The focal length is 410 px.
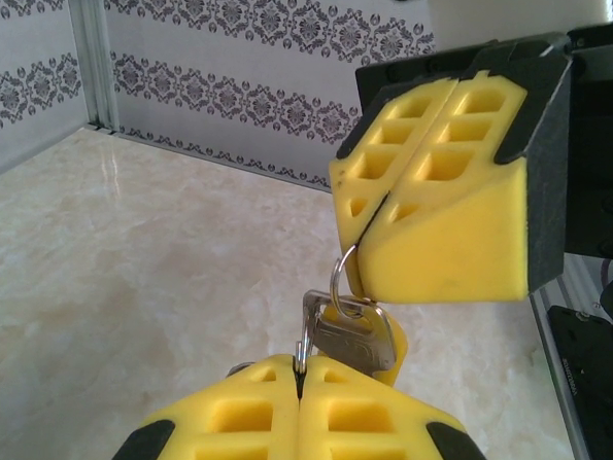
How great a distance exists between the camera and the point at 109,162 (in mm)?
592

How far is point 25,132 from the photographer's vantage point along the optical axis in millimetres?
594

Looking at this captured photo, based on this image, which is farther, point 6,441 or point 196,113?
point 196,113

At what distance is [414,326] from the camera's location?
0.433 m

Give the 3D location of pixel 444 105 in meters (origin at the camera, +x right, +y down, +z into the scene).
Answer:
(0.036, -0.033, 0.107)

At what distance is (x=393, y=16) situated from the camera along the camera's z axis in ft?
1.791

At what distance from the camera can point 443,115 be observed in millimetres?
104

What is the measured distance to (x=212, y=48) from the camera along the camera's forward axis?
0.629 meters

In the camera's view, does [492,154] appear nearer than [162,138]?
Yes

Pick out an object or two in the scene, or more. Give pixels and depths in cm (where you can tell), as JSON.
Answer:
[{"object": "table", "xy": [130, 270], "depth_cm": 43.4}, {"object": "key", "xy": [394, 356]}]

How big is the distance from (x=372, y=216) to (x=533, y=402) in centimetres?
38.6

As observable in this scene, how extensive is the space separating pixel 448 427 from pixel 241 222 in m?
0.480

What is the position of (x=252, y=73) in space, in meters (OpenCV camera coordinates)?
(-0.085, -0.247, 0.636)

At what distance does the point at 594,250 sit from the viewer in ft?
0.418

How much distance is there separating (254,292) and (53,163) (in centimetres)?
37.3

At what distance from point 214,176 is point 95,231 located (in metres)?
0.193

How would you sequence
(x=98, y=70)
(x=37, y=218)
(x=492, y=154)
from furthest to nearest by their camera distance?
(x=98, y=70)
(x=37, y=218)
(x=492, y=154)

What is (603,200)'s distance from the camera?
12.1cm
